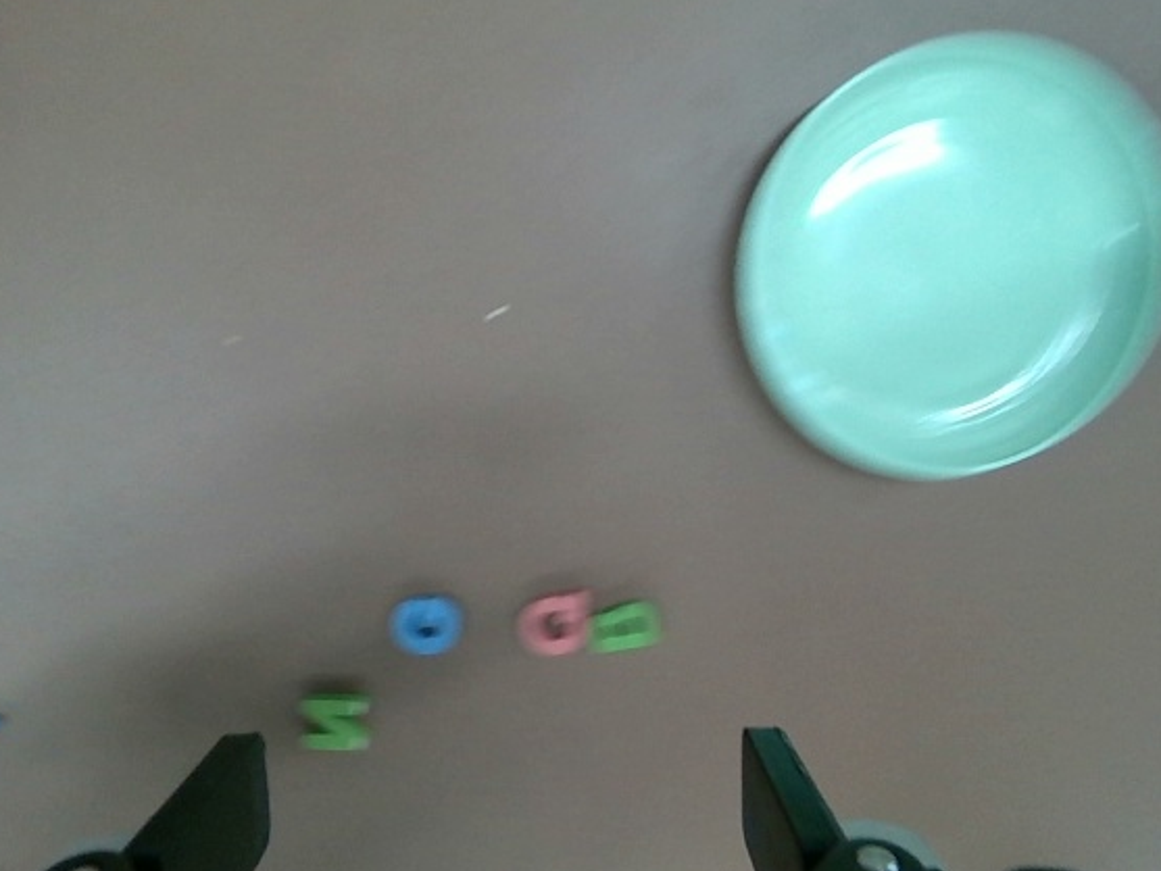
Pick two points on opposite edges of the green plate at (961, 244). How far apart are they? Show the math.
True span ~ 19.6 cm
Edge pixels: (848, 85), (1076, 428)
Apparent span = sqrt((1076 - 848)**2 + (428 - 85)**2) = 412 px
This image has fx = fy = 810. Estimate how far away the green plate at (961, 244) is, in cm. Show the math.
Depth = focal length * true span / apparent span = 810 * 19.6 / 412 = 38.5 cm
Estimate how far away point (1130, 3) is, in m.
0.374
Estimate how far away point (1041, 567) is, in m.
0.423
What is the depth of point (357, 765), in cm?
44.5
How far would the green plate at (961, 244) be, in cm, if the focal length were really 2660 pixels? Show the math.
Depth = focal length * true span / apparent span = 2660 * 19.6 / 412 = 126.5 cm
